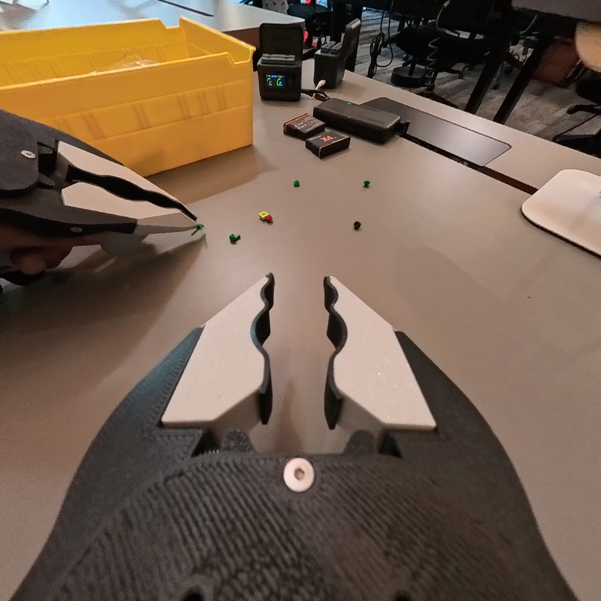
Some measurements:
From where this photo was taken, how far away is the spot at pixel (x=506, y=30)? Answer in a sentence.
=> The camera is 1275 mm from the spot at pixel (x=506, y=30).
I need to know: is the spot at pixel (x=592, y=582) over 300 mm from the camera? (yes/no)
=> no
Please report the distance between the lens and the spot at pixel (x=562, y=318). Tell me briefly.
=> 212 mm or so.
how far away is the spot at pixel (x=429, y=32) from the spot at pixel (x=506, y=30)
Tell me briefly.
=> Just about 366 mm.
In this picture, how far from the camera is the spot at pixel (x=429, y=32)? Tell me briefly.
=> 1347 mm or so.
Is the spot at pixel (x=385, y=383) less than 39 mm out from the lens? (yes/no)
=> no
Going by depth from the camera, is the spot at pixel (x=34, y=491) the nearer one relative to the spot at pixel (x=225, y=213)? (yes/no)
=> yes
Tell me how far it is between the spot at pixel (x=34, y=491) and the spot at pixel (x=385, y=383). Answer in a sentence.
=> The distance is about 201 mm.
